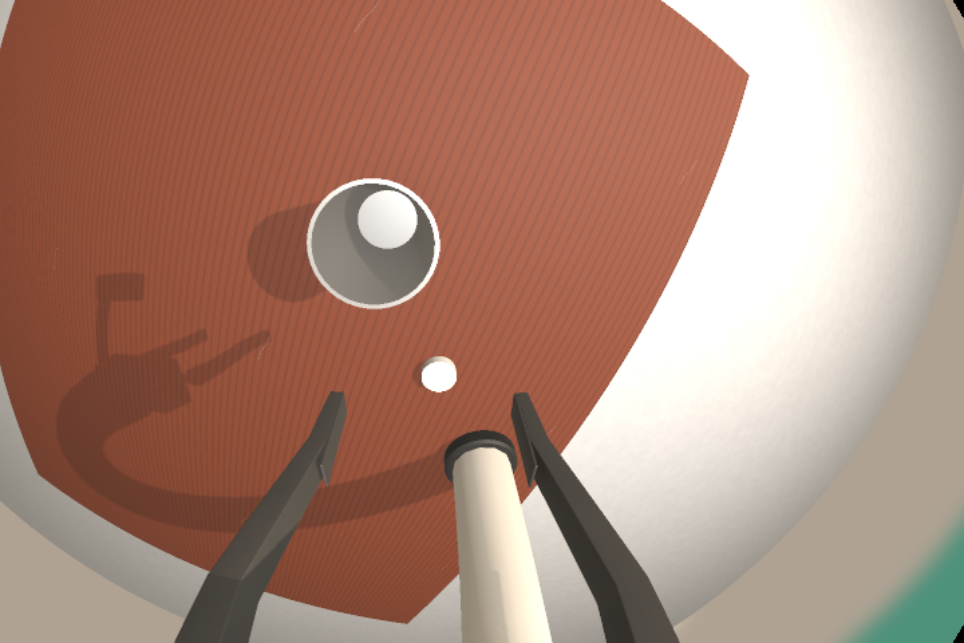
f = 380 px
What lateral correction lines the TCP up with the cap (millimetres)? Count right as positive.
+9
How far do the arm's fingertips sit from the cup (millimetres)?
225
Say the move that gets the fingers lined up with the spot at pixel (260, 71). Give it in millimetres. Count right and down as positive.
[-154, -176]
